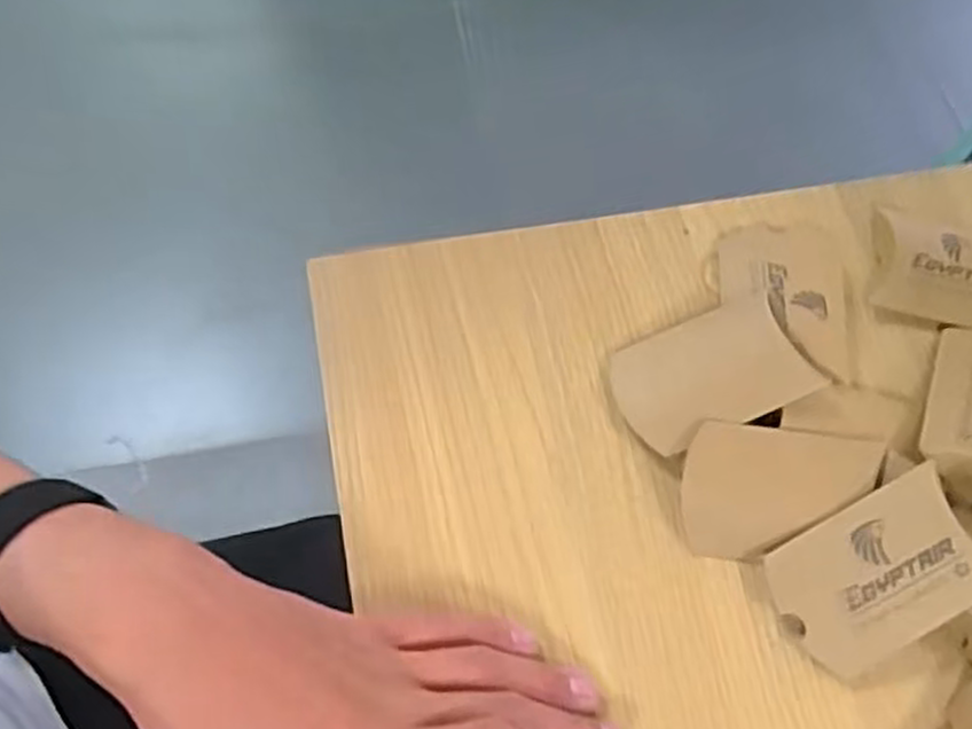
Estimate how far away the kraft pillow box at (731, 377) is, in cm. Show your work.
Opposite edges: (620, 414), (788, 338)
True span ≈ 8.6 cm
Span in the image = √((788 − 620)² + (414 − 338)²) = 184 px
Focal length ≈ 860 px
Distance from the camera = focal length × true span ÷ span in the image = 860 × 8.6 ÷ 184 = 40.2 cm
